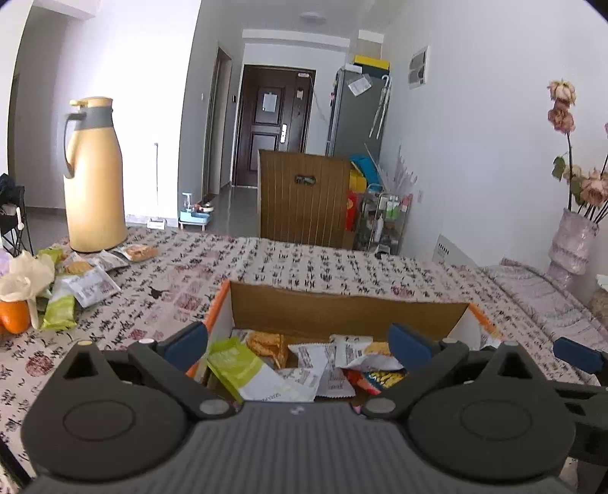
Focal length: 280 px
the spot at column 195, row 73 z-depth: 2.25 meters
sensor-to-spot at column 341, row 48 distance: 3.52 meters
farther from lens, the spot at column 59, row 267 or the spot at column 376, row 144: the spot at column 376, row 144
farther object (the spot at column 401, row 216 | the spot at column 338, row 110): the spot at column 338, row 110
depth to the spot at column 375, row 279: 0.53 meters
